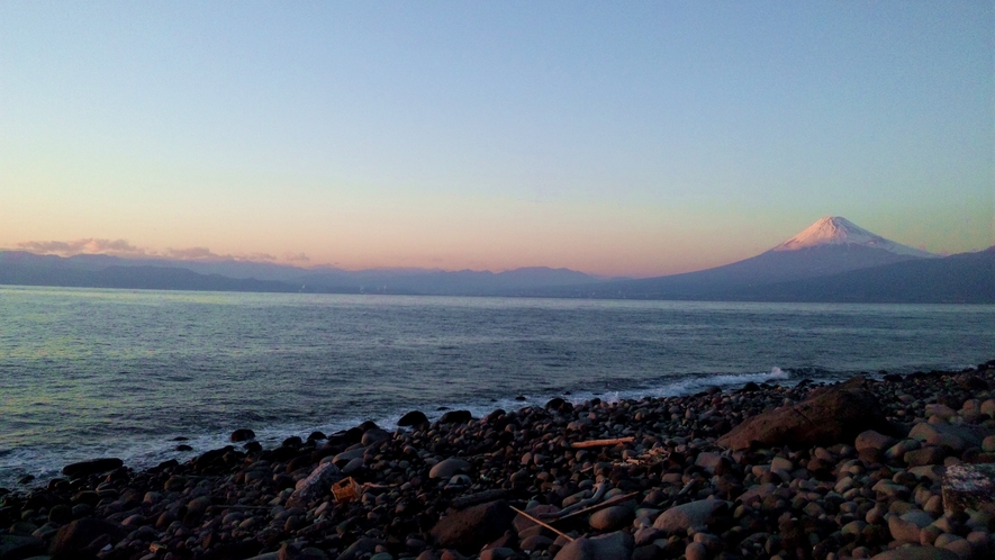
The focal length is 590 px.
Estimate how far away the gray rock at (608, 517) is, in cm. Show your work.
Edge pixels: (588, 524), (633, 512)
Real size ≈ 40.9 cm
Size in the image = √((633 − 588)² + (524 − 512)²) = 47 px
Distance = focal length × real size ÷ size in the image = 590 × 40.9 ÷ 47 = 513.4 cm
